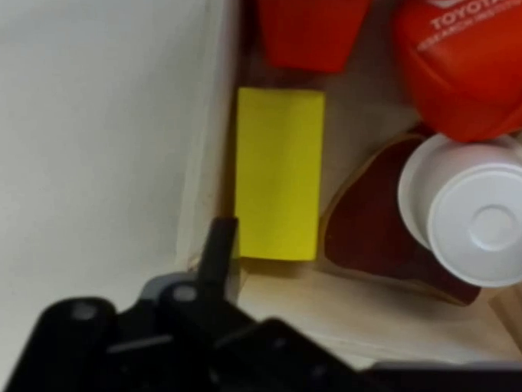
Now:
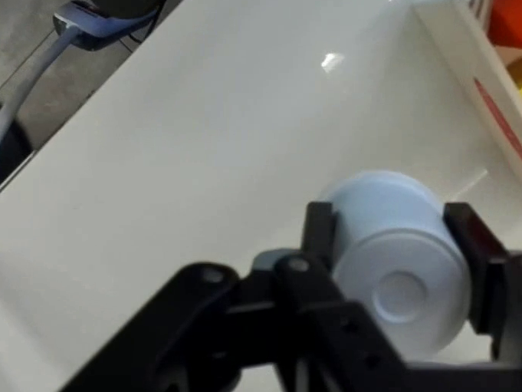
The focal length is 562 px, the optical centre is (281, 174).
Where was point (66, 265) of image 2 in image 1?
out of view
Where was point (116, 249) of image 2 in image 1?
out of view
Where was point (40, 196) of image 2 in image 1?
out of view
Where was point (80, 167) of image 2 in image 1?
out of view
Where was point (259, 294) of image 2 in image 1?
on the gripper
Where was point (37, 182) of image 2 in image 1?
out of view
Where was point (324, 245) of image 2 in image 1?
on the gripper
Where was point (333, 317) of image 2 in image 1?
on the gripper
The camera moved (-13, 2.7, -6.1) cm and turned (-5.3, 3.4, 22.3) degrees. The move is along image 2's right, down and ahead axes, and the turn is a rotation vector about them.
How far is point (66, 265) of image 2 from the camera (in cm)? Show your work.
In image 1: out of view, so can't triangulate
Depth by eye ≈ 30.9 cm
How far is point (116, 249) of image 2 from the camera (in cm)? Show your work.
In image 1: out of view, so can't triangulate
Depth by eye ≈ 30.7 cm
